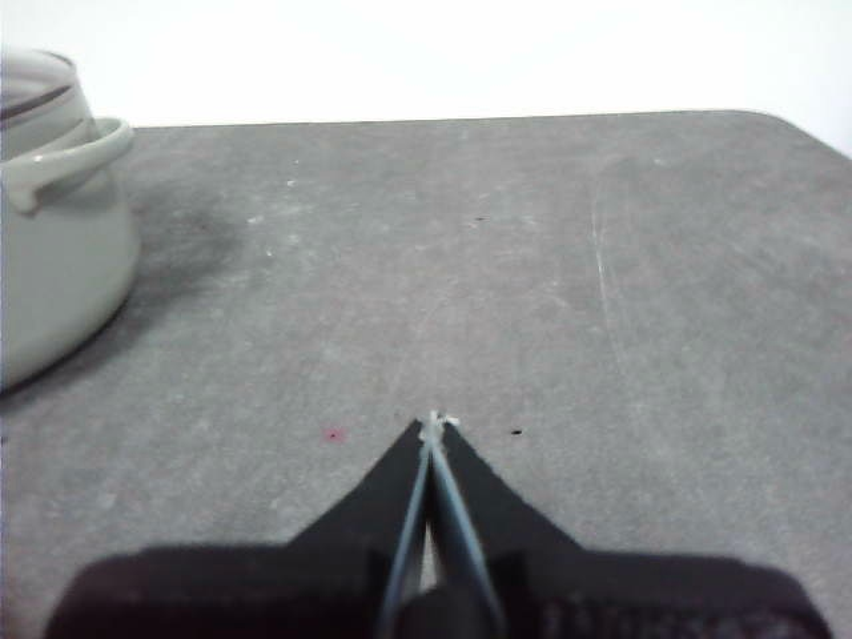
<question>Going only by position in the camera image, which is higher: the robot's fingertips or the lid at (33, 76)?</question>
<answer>The lid at (33, 76).</answer>
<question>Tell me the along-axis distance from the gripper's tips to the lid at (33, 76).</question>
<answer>0.291 metres.</answer>
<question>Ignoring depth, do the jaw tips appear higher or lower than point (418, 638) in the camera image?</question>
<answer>Higher.</answer>
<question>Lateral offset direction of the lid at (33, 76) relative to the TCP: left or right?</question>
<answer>Left.</answer>
